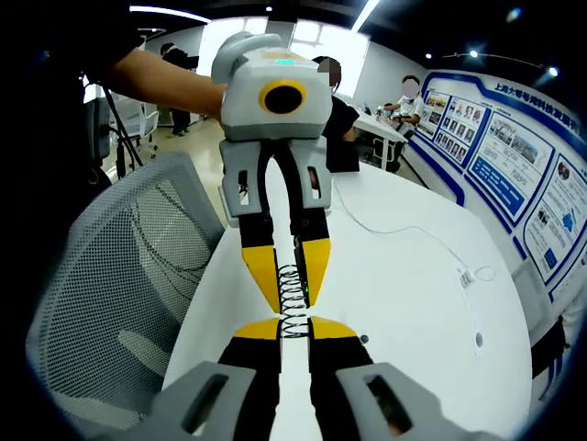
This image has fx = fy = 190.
(1) Taking 4 centimetres as the threshold, is the surface at x=238, y=85 beyond it from the camera? Write 1 for yes and 0 for no.
Solution: 1
(2) Taking 80 centimetres as the threshold, is the surface at x=282, y=245 beyond it from the camera? Write 1 for yes and 0 for no.
Solution: 0
(3) Taking 9.6 centimetres as the threshold, is the surface at x=283, y=380 beyond it from the camera? Write 1 for yes and 0 for no.
Solution: 1
(4) Taking 3 centimetres as the threshold, is the surface at x=205, y=380 beyond it from the camera? Write 1 for yes and 0 for no.
Solution: 1
(5) Taking 600 centimetres as the threshold, is the surface at x=380, y=85 beyond it from the camera? Write 1 for yes and 0 for no.
Solution: 0
(6) Taking 20 centimetres as the threshold, is the surface at x=398, y=278 beyond it from the camera? Write 1 for yes and 0 for no.
Solution: 1
